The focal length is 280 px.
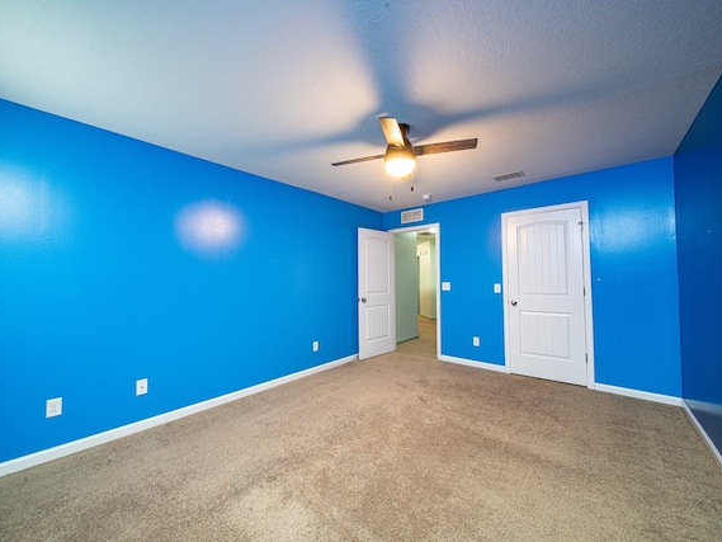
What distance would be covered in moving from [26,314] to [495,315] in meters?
4.69

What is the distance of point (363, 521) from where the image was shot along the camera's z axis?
1.45 meters

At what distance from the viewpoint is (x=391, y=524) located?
143 centimetres

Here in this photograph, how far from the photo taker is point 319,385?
332 centimetres

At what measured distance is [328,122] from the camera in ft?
6.94

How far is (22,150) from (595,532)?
4.11 meters

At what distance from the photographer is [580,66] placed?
1.65 m

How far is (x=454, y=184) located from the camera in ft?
11.9

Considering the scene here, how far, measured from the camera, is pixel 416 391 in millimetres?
3143

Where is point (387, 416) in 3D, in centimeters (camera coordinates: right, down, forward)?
(24, 133, 256)

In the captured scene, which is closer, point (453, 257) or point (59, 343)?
point (59, 343)

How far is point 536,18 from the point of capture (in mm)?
1326

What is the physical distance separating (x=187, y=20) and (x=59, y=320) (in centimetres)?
218

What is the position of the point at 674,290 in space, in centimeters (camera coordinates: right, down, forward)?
(307, 19, 286)

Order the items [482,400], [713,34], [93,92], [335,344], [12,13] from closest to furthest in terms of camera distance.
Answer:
[12,13] < [713,34] < [93,92] < [482,400] < [335,344]

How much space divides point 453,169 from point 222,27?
97.1 inches

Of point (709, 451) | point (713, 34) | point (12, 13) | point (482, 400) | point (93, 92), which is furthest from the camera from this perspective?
point (482, 400)

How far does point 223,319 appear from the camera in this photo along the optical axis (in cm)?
288

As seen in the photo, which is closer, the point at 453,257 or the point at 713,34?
the point at 713,34

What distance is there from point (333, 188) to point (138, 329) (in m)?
2.62

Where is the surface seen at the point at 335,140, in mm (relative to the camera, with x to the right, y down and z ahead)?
(-225, -1127, 2384)

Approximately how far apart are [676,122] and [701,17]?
129cm

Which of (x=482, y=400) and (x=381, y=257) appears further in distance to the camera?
(x=381, y=257)
